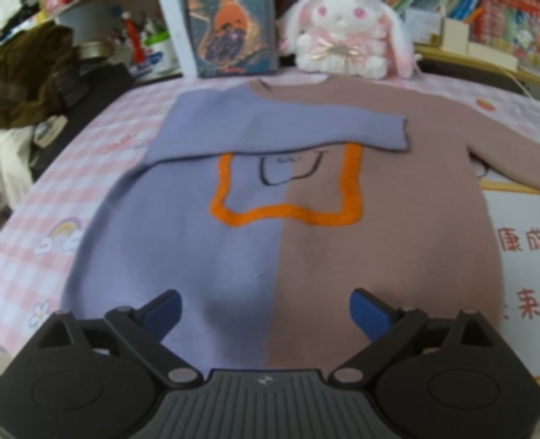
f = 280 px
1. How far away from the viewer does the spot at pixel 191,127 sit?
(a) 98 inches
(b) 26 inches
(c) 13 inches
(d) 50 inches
c
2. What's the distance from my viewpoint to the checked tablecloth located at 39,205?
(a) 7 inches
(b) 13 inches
b
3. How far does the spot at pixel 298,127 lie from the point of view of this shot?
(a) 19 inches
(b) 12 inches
b
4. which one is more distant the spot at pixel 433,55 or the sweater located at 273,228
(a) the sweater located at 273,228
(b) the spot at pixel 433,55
b
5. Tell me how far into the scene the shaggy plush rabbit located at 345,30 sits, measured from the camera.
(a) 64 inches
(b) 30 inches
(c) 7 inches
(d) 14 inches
d
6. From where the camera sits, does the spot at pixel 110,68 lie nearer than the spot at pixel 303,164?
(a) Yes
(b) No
b
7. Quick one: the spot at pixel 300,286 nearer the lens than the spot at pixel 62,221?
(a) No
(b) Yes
b
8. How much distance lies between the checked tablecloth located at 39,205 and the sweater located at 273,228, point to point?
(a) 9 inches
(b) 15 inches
b
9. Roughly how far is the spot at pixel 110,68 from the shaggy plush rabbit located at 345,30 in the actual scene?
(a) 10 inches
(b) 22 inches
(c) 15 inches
b
